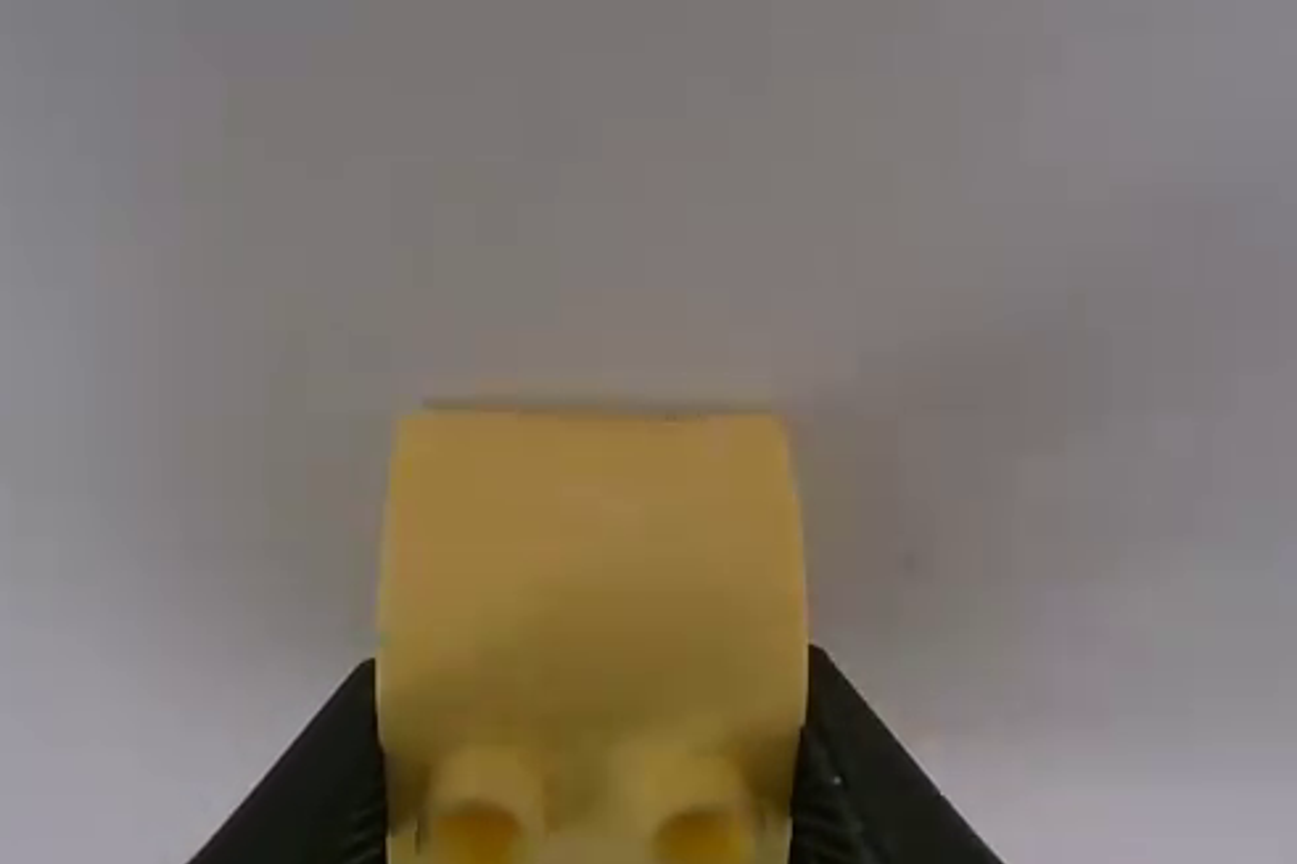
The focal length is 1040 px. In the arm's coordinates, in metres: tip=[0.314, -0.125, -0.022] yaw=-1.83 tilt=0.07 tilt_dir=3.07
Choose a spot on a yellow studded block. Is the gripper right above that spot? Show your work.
Yellow studded block: at (593, 572)
Going straight down, the gripper lands at: (587, 714)
Offset right in the picture ≈ 0.000 m
Offset up in the picture ≈ 0.024 m
Picture right, in the arm's axes = (cos(yaw), sin(yaw)) = (cos(-1.83), sin(-1.83)) = (-0.256, -0.967)
Picture up, in the arm's axes = (-sin(yaw), cos(yaw)) = (0.967, -0.256)
Move = offset right × picture right + offset up × picture up = 0.000 × (-0.256, -0.967) + 0.024 × (0.967, -0.256) = (0.023, -0.006) m
New position = tip + move = (0.314, -0.125) + (0.023, -0.006) = (0.337, -0.131) m
Distance to move = √(0.023² + (-0.006)²) = 0.024 m
Lined up (within 0.02 m)? 0.024 ≥ 0.02, so no
